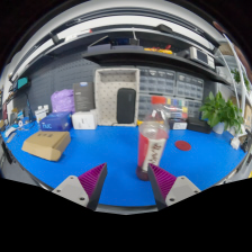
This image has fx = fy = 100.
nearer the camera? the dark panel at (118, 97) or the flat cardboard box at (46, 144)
flat cardboard box

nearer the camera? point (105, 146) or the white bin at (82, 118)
point (105, 146)

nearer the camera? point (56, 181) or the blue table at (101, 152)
point (56, 181)

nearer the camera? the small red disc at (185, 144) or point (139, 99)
small red disc at (185, 144)

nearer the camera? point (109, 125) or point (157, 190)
point (157, 190)

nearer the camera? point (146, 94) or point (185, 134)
point (185, 134)

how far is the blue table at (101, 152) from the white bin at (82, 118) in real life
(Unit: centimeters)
27.1

